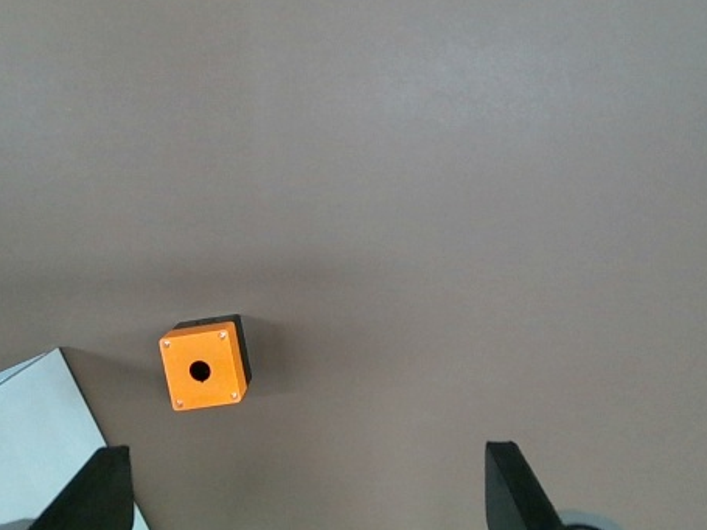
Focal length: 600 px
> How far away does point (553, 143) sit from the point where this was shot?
61.9 cm.
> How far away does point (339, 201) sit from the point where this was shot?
63.5 cm.
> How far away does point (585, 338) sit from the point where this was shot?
65.6 cm.
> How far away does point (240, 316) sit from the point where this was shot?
66.2 cm.
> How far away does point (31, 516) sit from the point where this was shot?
52.5 cm.
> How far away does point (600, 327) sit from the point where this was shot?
65.4 cm.
